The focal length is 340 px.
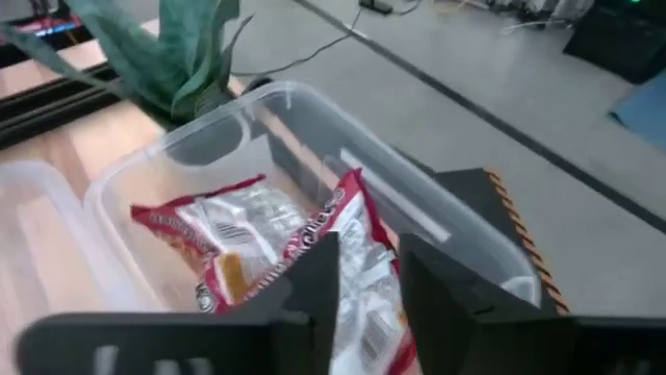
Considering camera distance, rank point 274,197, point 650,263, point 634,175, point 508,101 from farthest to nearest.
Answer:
1. point 508,101
2. point 634,175
3. point 650,263
4. point 274,197

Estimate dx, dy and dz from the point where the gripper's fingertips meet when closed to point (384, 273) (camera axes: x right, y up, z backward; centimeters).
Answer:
(1.6, -2.5, -7.2)

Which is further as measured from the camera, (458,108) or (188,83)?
(458,108)

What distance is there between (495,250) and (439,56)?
6.393 feet

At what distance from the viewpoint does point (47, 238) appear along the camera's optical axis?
350mm

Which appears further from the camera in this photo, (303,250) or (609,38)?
(609,38)

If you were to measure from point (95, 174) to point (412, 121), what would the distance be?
55.10 inches

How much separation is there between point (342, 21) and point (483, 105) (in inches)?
39.66

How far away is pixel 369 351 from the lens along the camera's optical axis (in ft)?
0.57

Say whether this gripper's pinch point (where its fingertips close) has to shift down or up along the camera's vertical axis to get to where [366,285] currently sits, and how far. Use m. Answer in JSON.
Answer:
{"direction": "down", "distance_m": 0.029}

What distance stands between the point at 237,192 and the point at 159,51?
0.432 ft

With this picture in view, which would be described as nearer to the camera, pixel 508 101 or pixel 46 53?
pixel 46 53

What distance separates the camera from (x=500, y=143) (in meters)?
1.53

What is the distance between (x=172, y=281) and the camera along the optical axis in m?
0.33

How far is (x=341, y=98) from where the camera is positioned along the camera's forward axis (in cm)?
167.2

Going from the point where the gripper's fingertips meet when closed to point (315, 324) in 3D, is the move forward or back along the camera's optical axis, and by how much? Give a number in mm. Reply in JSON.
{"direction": "back", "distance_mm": 50}

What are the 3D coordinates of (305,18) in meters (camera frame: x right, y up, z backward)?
(-0.183, 1.069, -2.062)

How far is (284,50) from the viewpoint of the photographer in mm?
1867

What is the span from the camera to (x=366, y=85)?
5.688 ft

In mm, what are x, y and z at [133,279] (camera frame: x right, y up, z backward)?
(-108, -47, -179)

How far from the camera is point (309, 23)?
203.3 centimetres

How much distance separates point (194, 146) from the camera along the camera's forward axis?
262 mm

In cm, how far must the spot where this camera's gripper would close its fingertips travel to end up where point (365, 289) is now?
7.0

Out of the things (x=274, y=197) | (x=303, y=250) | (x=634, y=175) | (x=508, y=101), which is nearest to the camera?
(x=303, y=250)

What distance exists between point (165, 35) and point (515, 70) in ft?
6.72

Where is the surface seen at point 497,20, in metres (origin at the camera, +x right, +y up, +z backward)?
(1.056, 1.113, -2.164)

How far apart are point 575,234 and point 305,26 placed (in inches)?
69.14
